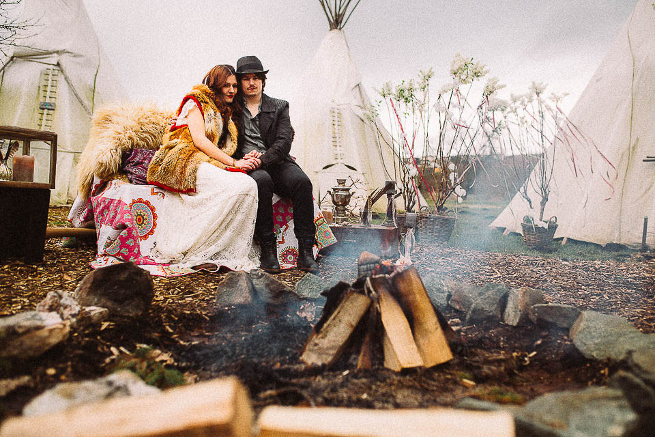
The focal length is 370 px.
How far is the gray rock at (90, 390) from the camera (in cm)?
66.0
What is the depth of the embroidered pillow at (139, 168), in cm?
245.1
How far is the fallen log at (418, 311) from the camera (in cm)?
112.8
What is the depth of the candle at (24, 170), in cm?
203.1
